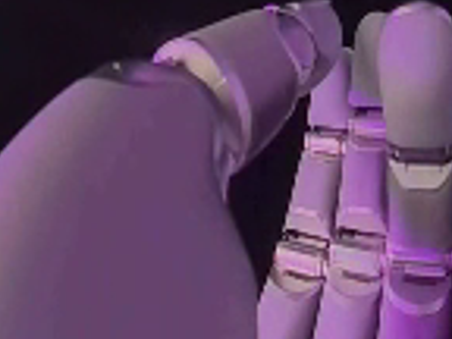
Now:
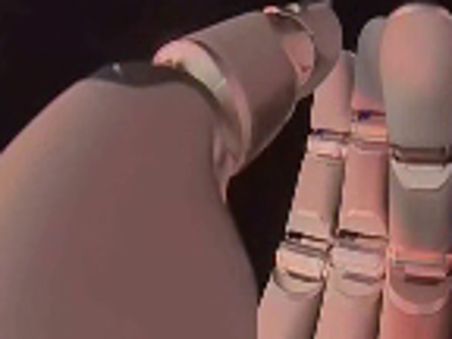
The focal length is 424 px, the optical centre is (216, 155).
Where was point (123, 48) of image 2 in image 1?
[127, 44]
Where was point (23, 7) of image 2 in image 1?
out of view
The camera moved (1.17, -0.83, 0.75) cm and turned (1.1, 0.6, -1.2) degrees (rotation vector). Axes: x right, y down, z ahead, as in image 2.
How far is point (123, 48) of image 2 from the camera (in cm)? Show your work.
In image 1: (127, 44)
Lens distortion: too large to triangulate
Depth by eye ≈ 82.7 cm
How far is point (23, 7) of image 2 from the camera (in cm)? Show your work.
In image 1: out of view, so can't triangulate
Depth by eye ≈ 95.5 cm
